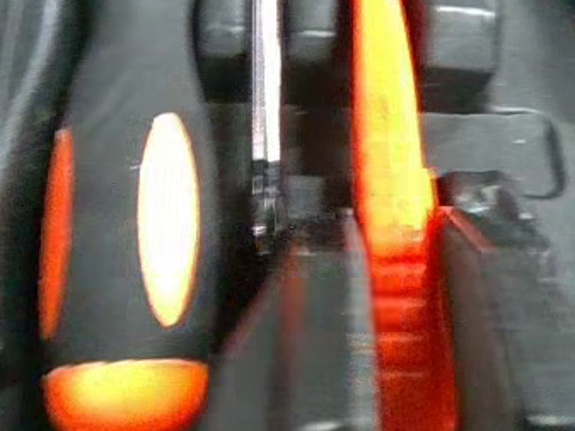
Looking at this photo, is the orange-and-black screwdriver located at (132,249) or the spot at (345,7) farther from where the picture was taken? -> spot at (345,7)
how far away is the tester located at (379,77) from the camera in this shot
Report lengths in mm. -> 110
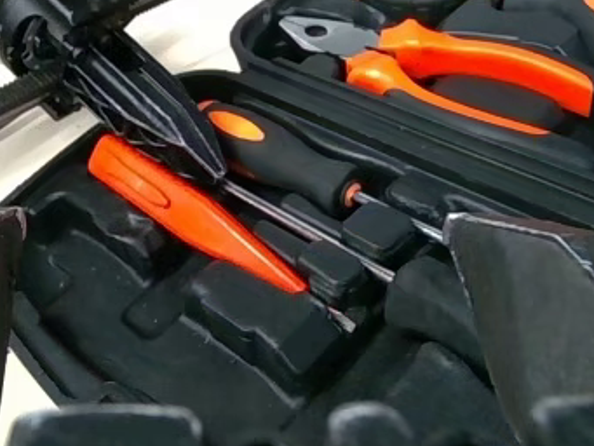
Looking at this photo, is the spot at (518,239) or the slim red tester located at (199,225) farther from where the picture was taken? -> slim red tester located at (199,225)
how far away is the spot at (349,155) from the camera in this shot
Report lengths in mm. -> 253
